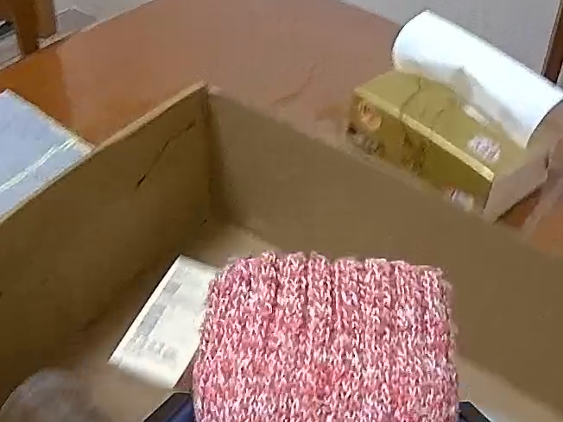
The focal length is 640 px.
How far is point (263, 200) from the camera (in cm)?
39.1
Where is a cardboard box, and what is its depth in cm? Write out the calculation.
Location: (410, 120)
Opposite edges: (357, 90), (531, 191)
Apparent size = √((531 - 357)² + (191 - 90)²) = 201 px
Real size ≈ 14.9 cm
Distance = focal length × real size / apparent size = 640 × 14.9 / 201 = 47.4 cm
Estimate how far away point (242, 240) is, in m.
0.42
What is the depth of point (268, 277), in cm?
13.5
